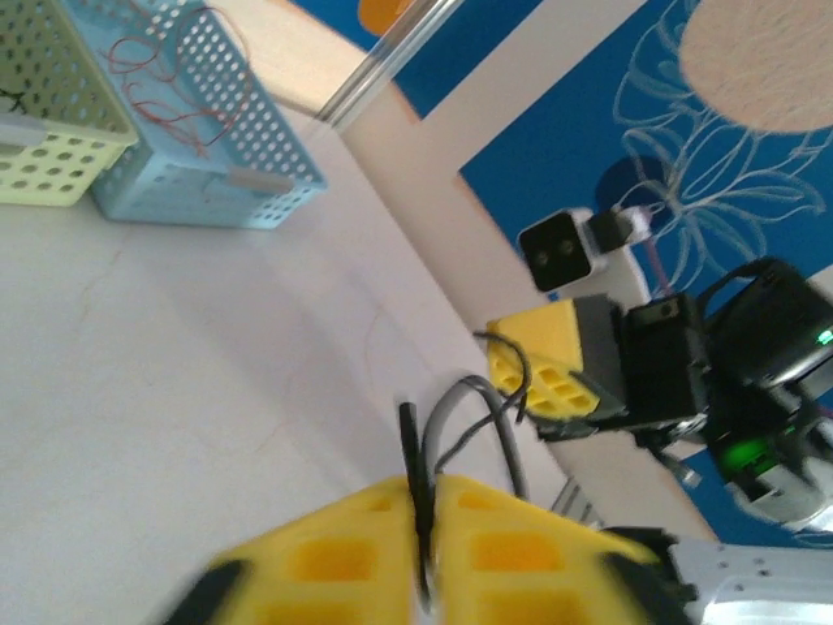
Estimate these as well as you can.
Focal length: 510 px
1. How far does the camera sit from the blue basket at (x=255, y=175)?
roughly 0.433 metres
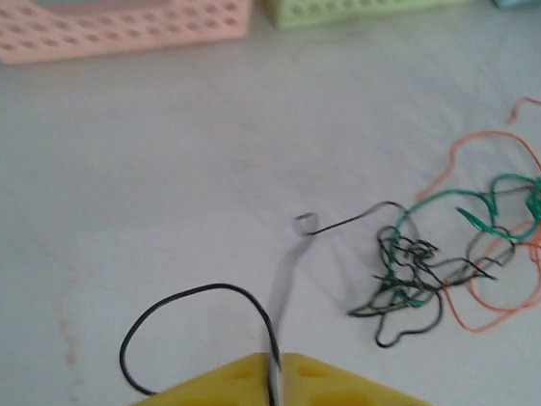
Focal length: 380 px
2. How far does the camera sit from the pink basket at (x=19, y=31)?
roughly 0.250 metres
